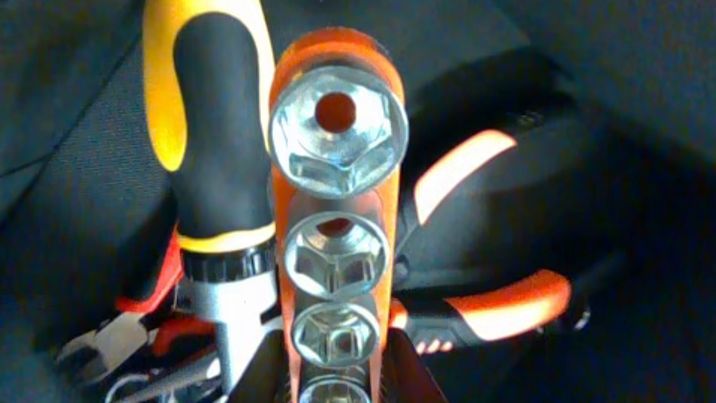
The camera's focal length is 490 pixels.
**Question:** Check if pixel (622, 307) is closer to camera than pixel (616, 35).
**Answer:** no

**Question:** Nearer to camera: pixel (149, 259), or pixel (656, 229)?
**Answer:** pixel (149, 259)

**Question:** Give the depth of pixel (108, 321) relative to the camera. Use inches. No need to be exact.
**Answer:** about 6 in

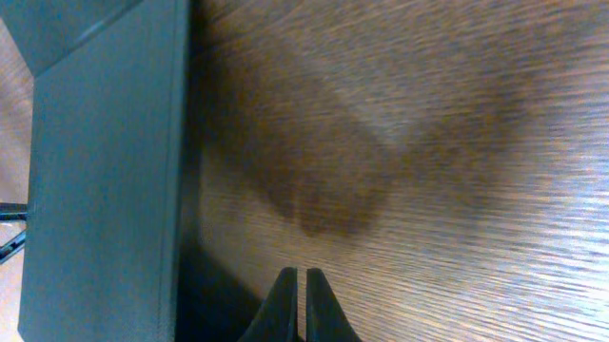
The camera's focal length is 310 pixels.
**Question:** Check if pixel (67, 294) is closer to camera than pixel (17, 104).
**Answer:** yes

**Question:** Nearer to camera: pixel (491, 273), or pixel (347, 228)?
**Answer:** pixel (491, 273)

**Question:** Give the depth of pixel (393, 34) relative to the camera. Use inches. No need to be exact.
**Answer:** about 3 in

